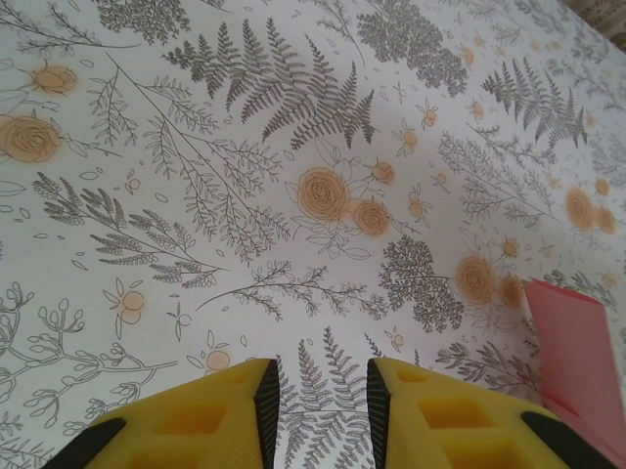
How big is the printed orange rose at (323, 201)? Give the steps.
Actual span ~ 3.8 cm
Endpoints: (323, 168), (323, 220)
Apparent span = 220 - 168 = 52 px
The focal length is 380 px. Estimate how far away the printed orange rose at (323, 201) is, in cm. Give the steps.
Depth = focal length * actual span / apparent span = 380 * 3.8 / 52 = 27.8 cm
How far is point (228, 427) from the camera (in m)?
0.060
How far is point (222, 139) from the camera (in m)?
0.250
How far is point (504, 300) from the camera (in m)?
0.320
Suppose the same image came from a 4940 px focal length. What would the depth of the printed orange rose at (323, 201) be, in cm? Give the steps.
Depth = focal length * actual span / apparent span = 4940 * 3.8 / 52 = 361.0 cm
